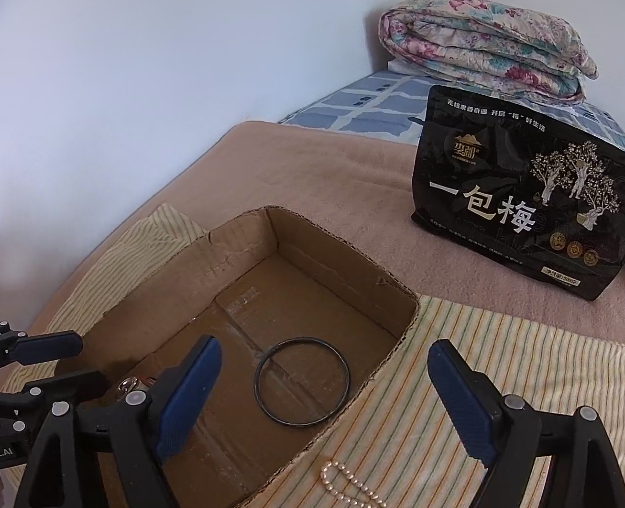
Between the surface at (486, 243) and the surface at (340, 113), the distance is 48.4 cm.
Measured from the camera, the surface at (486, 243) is 25.4 cm away.
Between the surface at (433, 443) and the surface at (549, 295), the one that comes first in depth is the surface at (433, 443).
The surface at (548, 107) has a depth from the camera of 61.0 cm.
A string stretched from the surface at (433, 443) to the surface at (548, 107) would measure 98.9 cm.
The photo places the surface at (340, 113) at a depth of 61.1 cm.
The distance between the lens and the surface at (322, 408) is 18.3 cm.
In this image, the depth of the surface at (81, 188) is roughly 33.0 cm.
